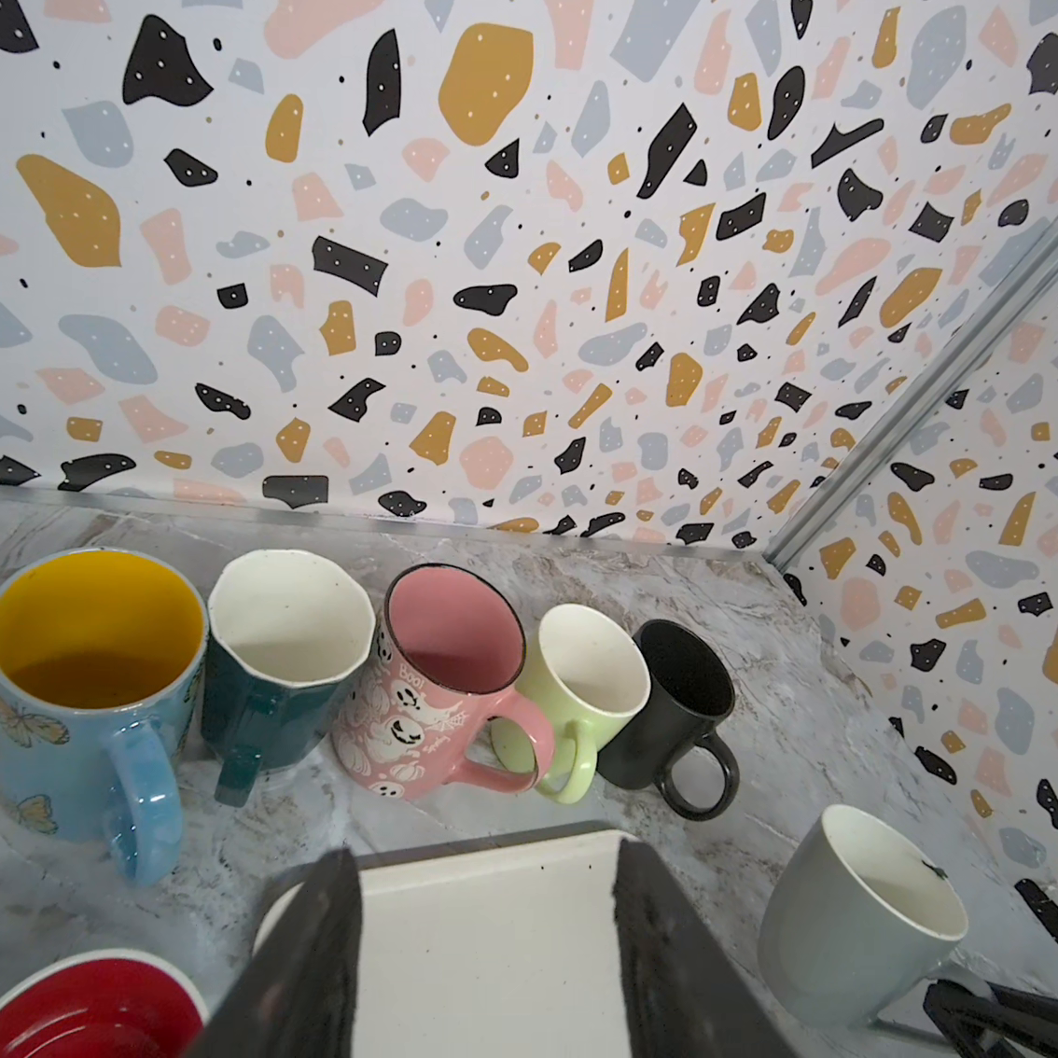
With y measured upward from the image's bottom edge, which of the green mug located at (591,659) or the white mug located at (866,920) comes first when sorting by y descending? the green mug
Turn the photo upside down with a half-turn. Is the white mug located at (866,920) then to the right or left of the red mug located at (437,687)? left
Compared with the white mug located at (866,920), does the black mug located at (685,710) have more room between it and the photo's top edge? no
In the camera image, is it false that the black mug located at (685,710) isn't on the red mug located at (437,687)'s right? yes
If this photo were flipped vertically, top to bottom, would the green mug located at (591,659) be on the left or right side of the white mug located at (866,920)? left
